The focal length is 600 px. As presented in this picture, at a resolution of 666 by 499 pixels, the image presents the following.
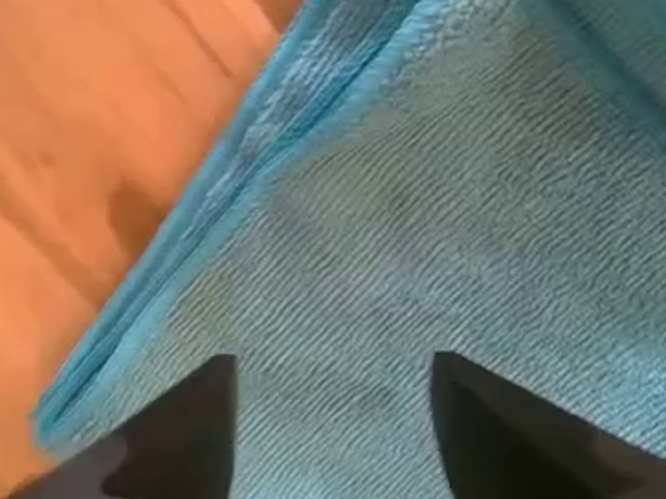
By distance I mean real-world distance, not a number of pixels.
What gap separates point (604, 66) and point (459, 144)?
1.48 inches

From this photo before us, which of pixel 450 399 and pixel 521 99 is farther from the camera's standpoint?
pixel 521 99

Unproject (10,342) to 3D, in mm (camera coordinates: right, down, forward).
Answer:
(-107, 31, 186)

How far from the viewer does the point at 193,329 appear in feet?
0.59

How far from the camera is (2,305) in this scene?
18.2 centimetres

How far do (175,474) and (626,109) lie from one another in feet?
0.46

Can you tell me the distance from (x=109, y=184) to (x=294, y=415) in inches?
3.55

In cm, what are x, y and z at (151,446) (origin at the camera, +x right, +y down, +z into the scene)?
(-2.1, 2.3, 6.6)

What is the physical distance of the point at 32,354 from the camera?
18.6 cm

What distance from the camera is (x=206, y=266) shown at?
17.4 centimetres

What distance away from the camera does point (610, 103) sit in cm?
15.4

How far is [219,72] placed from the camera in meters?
0.16

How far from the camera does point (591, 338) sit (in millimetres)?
171

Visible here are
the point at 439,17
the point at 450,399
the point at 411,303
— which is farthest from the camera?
the point at 411,303

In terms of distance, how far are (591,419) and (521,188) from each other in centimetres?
7.2

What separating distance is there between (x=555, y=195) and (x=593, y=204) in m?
0.01

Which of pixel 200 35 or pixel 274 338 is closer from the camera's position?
pixel 200 35

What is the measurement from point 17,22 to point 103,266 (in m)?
0.07

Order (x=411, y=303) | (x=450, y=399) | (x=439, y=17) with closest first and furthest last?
(x=450, y=399), (x=439, y=17), (x=411, y=303)

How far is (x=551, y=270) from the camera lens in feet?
0.55

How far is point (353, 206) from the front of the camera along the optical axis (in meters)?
0.17

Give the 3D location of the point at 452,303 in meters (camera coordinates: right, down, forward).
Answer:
(0.033, 0.015, 0.171)

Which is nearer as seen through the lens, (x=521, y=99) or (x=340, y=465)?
(x=521, y=99)
